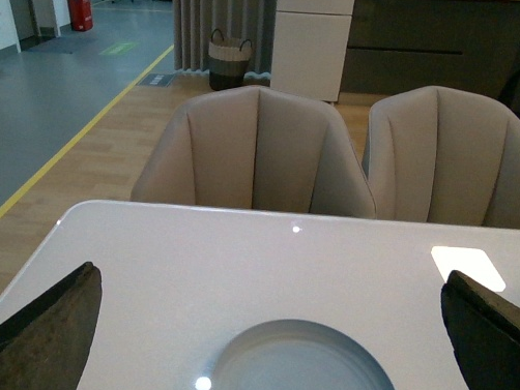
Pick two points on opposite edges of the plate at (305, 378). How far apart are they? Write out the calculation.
Physical size ~ 19.4 cm
Edge pixels: (211, 377), (387, 377)
Size in pixels = 387 - 211 = 176 px
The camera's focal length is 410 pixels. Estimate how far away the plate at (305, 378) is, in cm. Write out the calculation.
Distance from the camera = focal length * physical size / size in pixels = 410 * 19.4 / 176 = 45.2 cm
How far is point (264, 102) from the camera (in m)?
0.845
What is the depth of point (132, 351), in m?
0.492
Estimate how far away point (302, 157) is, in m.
0.837
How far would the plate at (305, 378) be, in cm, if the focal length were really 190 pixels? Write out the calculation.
Distance from the camera = focal length * physical size / size in pixels = 190 * 19.4 / 176 = 20.9 cm
